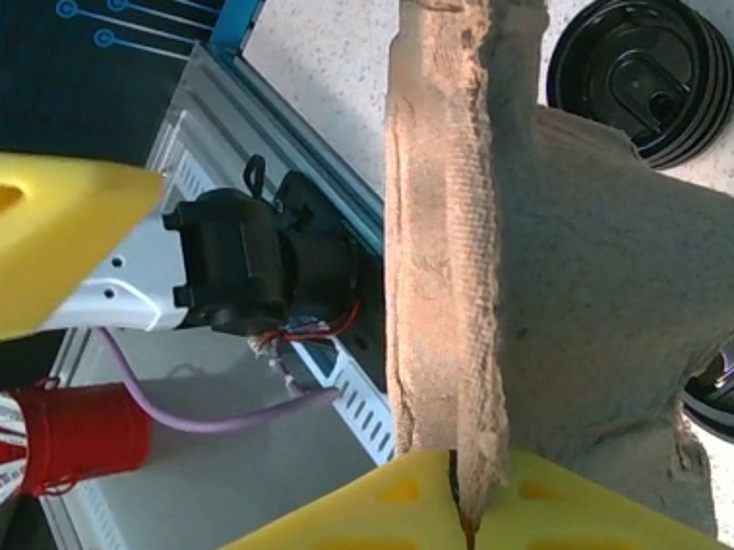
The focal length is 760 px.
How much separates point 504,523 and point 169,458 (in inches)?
29.48

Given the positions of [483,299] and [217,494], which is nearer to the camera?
[483,299]

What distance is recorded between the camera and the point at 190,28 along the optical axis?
2.469ft

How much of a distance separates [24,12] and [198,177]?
0.202 meters

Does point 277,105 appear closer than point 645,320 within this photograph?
No

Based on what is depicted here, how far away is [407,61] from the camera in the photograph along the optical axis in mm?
101

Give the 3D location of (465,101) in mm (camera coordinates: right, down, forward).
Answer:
(10, -18, 78)

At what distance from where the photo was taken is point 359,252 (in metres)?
0.570

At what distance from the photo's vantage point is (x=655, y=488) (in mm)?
110

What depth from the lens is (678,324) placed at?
99 mm

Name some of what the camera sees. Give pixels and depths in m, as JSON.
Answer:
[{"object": "carrier", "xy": [576, 262], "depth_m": 0.088}]

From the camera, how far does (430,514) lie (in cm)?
7.6

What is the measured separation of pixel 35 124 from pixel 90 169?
710 millimetres

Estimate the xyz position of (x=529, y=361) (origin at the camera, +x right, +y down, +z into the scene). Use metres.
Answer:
(0.019, 0.010, 0.088)

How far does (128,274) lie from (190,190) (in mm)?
321

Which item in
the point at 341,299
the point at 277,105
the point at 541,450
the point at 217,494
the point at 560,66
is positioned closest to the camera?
the point at 541,450

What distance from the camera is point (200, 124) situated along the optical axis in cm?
75.1

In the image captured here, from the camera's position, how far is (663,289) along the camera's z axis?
0.096 m
